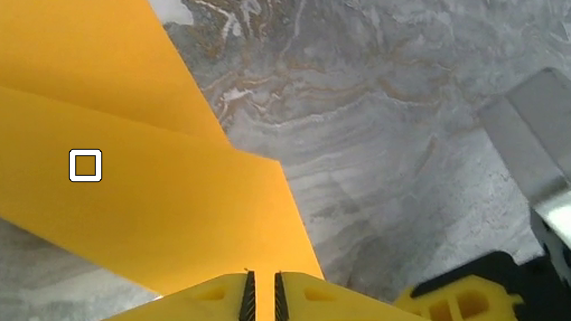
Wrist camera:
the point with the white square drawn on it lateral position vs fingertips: 4.2cm left
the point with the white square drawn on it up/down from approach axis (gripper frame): 2.0cm up
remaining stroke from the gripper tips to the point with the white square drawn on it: 2.1cm
